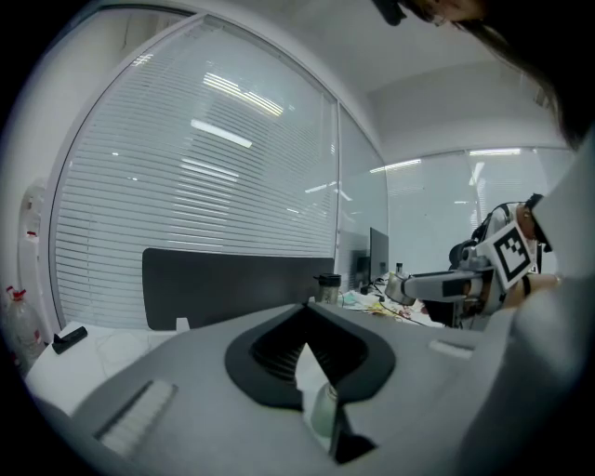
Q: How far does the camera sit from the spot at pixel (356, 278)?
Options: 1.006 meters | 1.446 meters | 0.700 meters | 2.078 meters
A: 1.006 meters
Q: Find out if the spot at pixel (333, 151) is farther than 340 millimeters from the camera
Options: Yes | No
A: Yes
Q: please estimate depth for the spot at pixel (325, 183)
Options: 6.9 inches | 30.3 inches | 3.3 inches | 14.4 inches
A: 30.3 inches
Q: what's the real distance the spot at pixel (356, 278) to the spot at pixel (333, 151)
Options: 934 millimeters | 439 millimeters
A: 934 millimeters
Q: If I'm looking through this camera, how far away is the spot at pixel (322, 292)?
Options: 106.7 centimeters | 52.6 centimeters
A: 52.6 centimeters
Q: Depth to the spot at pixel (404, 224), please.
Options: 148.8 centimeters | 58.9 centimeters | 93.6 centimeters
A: 148.8 centimeters
